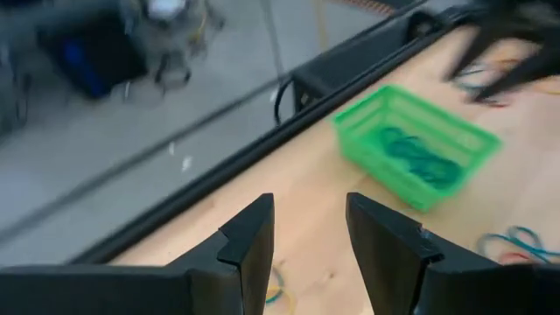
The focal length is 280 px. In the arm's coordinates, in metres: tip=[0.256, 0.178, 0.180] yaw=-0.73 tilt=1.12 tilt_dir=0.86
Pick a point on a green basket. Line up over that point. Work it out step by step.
Green basket: pixel (391, 110)
Where the gripper would land: below the picture
Gap right in the picture ≈ 0.135 m
Gap up in the picture ≈ 0.258 m
Picture right, in the arm's axes = (cos(yaw), sin(yaw)) = (cos(-0.73), sin(-0.73)) = (0.745, -0.667)
Picture up, in the arm's axes = (-sin(yaw), cos(yaw)) = (0.667, 0.745)
Move = gap right * picture right + gap up * picture up = 0.135 * (0.745, -0.667) + 0.258 * (0.667, 0.745) = (0.273, 0.102) m
Target = tip + move = (0.256, 0.178) + (0.273, 0.102) = (0.529, 0.280) m
Distance to move = sqrt(0.273^2 + 0.102^2) = 0.291 m
Lined up before the move (within 0.02 m)? 0.291 >= 0.02, so no
